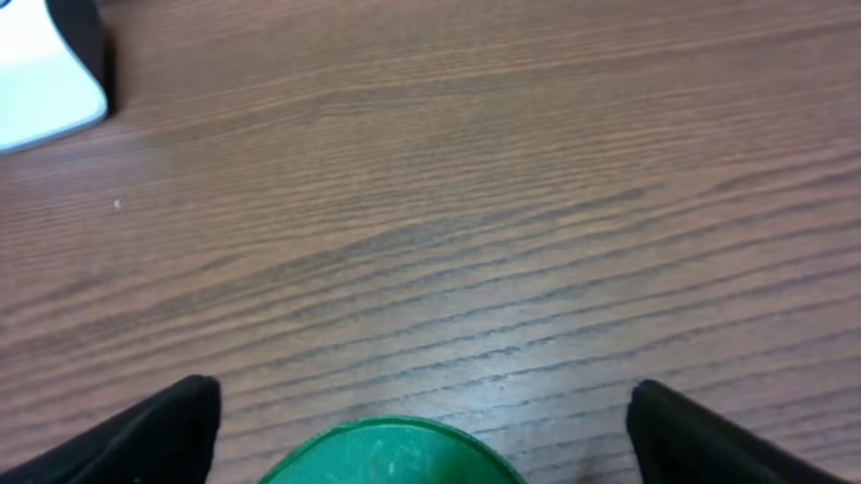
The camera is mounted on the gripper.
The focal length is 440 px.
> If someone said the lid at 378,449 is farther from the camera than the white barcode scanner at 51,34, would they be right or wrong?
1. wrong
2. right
1
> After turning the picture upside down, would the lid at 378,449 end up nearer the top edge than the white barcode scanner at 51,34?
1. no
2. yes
2
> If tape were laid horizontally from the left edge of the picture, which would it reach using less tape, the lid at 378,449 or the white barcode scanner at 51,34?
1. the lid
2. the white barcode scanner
2
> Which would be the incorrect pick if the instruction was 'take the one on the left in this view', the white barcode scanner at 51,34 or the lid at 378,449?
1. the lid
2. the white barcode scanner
1
